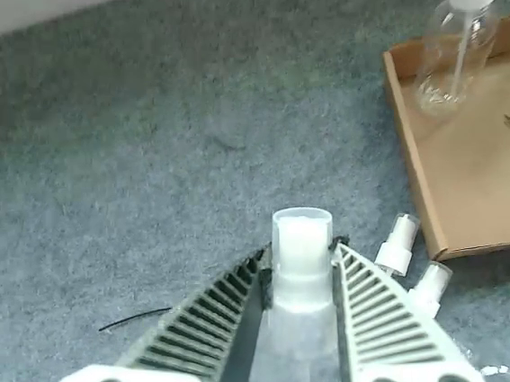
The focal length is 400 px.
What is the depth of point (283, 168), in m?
0.332
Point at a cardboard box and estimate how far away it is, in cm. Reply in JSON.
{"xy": [492, 179], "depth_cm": 29.6}
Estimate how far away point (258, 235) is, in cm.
32.1
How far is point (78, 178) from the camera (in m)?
0.369
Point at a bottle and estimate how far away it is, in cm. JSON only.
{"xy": [462, 26], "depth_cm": 23.3}
